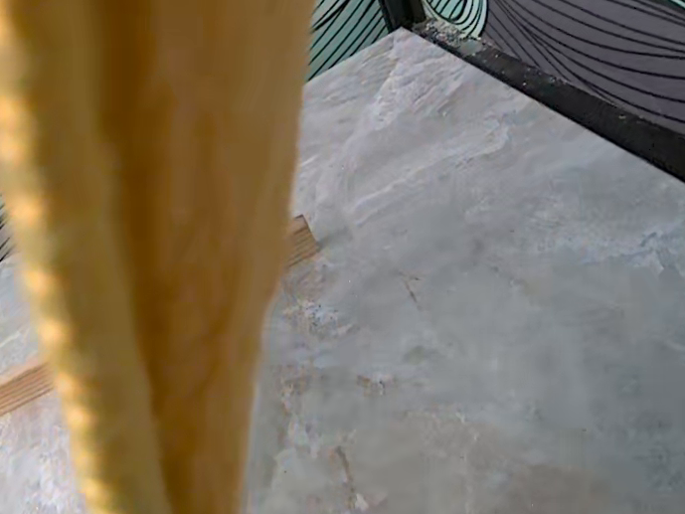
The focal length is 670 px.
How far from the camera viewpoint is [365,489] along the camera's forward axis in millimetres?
325

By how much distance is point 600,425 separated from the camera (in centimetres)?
31.8

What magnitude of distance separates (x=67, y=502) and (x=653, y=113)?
381 mm

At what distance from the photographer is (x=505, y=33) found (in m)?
0.506

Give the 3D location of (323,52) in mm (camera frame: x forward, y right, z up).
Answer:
(670, -23, 187)

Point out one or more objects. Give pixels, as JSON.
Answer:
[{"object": "shoe insoles", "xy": [129, 48]}]

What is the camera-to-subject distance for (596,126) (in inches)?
18.21

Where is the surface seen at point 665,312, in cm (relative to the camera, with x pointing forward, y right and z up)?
(34.9, 13.3, -2.2)

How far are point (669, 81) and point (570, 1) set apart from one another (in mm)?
73

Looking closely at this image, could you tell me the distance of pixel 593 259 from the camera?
1.267ft

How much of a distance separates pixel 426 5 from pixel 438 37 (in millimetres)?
28

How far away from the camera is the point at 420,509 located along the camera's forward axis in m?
0.310

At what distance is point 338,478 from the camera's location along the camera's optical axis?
13.05 inches

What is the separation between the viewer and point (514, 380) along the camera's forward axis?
346 mm

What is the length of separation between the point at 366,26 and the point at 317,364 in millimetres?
386
